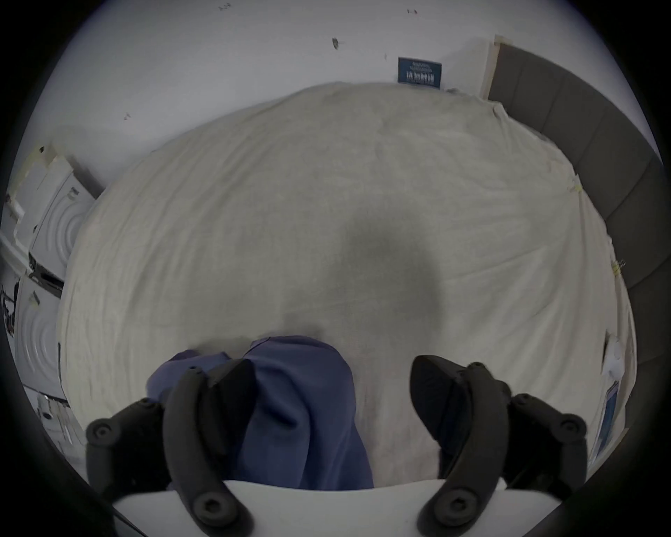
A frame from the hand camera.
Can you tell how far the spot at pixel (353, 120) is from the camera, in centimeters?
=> 31.9 cm
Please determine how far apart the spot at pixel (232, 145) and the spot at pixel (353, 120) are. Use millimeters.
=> 257 mm
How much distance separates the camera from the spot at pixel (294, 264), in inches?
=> 7.7 in
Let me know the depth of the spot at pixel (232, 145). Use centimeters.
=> 33.6 cm
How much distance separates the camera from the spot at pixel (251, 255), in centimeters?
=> 20.5 cm
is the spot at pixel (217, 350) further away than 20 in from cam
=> no
